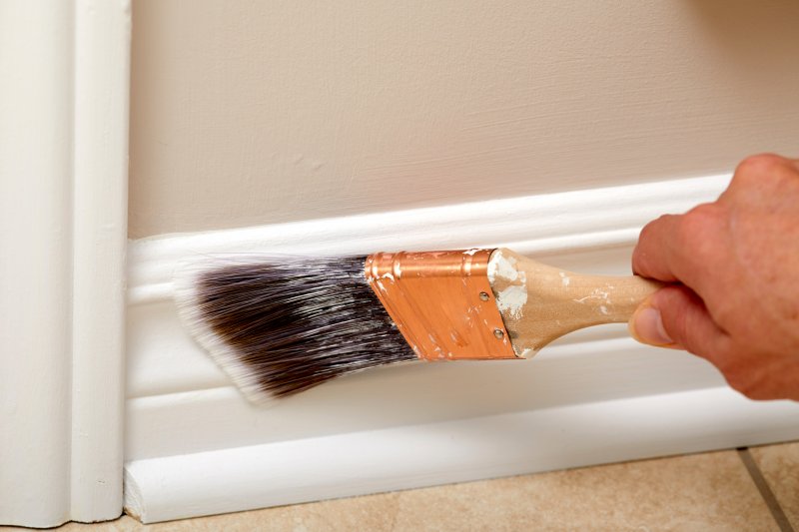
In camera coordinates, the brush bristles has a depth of 30 inches.
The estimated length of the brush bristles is 5 inches.
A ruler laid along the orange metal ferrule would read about 4 inches.
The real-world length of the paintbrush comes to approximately 10 inches.
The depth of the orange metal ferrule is 29 inches.
